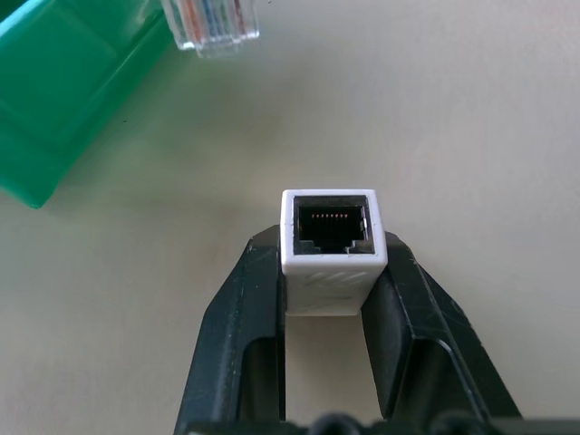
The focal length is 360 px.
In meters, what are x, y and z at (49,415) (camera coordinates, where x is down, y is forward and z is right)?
(0.046, 0.083, -0.056)

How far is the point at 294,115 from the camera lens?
0.122 metres

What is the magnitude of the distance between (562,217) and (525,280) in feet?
0.087

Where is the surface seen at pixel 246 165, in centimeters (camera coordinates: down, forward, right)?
(-1.7, 11.2, -1.4)

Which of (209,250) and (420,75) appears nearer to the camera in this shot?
(209,250)

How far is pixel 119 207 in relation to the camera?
0.346ft

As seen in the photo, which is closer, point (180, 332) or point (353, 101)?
point (180, 332)

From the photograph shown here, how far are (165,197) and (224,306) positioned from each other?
54 mm

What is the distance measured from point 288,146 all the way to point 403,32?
0.076 meters

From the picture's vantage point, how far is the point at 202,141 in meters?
0.115

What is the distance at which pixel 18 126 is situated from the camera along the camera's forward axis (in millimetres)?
81

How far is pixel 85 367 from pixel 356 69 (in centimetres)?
12.9

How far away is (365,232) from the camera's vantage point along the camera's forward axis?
0.075m

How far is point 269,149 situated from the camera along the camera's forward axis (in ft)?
0.378

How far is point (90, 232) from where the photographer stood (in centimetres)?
10.2

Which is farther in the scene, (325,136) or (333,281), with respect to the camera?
(325,136)

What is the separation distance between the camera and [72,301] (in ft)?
0.310
